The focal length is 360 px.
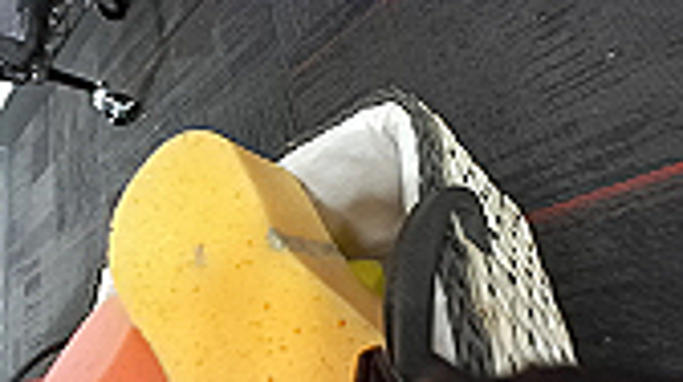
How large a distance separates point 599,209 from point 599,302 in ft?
0.26

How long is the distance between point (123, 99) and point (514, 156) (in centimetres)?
82.7

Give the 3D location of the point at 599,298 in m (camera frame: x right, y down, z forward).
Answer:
(0.227, 0.089, 0.300)

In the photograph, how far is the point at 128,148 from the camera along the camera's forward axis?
868mm

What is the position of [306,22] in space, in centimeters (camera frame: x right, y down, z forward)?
(-3.8, -26.5, 54.7)

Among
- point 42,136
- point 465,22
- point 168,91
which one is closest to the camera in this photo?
point 465,22

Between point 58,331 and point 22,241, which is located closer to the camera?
point 58,331

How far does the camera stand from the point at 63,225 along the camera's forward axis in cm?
107.4

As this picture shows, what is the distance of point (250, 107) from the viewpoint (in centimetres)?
60.5

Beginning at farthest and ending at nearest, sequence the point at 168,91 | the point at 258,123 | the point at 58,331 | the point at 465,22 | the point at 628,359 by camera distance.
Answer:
the point at 58,331 > the point at 168,91 > the point at 258,123 > the point at 465,22 > the point at 628,359

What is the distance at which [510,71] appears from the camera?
1.198 ft

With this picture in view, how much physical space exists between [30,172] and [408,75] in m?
1.53

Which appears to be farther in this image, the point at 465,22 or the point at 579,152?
the point at 465,22

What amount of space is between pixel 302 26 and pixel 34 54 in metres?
0.47

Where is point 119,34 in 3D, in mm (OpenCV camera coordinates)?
(-581, -438, 969)

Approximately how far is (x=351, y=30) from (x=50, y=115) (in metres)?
1.28

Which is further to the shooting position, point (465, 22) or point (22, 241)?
point (22, 241)

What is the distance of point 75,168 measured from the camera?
1065mm

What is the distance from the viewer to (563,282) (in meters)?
0.32

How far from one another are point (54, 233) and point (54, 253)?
0.218 ft

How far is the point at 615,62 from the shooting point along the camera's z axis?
0.31 m

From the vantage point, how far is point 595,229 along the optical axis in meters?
0.31

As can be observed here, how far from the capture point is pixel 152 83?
0.82 m
